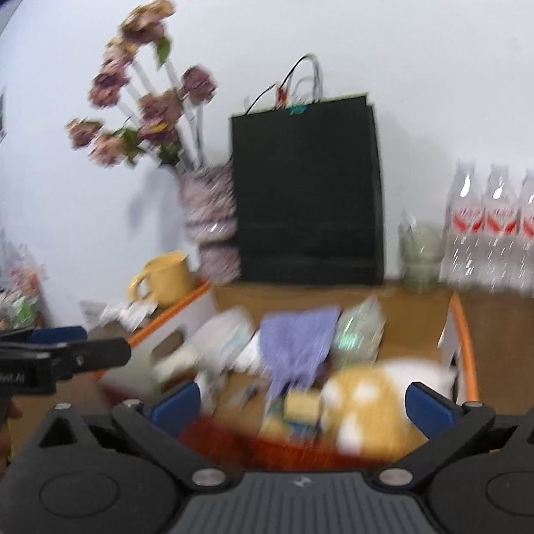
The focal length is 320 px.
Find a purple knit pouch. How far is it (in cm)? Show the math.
Location: (294, 340)
Opposite edges: (262, 357), (329, 349)
Size in the image = √((329 - 262)² + (357 - 349)²) = 67 px
Physical size ≈ 7.0 cm
Depth = focal length × physical size / size in the image = 320 × 7.0 / 67 = 33.4 cm
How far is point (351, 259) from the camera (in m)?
0.508
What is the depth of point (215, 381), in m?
0.333
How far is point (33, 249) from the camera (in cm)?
120.7
